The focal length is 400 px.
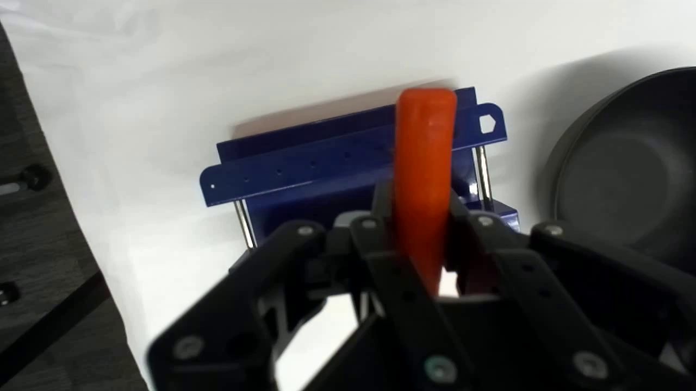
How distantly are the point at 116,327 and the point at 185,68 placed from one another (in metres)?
1.314

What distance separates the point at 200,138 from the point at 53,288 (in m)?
1.318

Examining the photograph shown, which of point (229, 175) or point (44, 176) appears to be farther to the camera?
point (44, 176)

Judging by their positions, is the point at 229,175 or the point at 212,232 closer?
the point at 229,175

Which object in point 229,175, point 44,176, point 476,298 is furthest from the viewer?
point 44,176

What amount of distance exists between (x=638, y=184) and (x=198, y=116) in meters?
0.349

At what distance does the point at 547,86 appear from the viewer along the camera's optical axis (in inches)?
12.06

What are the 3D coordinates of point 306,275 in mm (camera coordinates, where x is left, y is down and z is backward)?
(13, 23, -119)

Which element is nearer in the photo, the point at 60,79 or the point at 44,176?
the point at 60,79

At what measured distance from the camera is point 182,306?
1.104 feet

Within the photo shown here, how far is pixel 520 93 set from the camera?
30.8 cm

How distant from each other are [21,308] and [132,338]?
131.8 centimetres

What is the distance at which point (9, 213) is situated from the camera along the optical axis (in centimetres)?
125.1

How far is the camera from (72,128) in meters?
0.324

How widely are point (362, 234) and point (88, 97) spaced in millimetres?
307

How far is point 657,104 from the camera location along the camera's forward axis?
285 mm

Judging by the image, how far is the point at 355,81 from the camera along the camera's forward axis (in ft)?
1.023

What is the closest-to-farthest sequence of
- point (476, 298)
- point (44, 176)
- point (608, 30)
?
1. point (476, 298)
2. point (608, 30)
3. point (44, 176)

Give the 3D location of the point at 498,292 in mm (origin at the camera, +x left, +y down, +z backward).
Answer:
(-36, 24, -98)

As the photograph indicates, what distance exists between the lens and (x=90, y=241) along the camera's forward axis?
1.082 ft

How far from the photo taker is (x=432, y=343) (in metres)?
0.072

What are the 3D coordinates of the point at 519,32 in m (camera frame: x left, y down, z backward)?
(-0.128, -0.125, -0.303)

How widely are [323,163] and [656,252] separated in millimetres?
270
